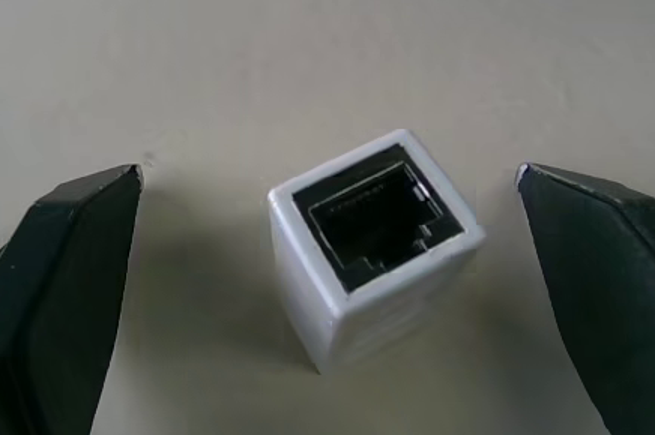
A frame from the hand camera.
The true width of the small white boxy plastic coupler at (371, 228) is 2.9cm.
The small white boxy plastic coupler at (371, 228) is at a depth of 8.8cm.
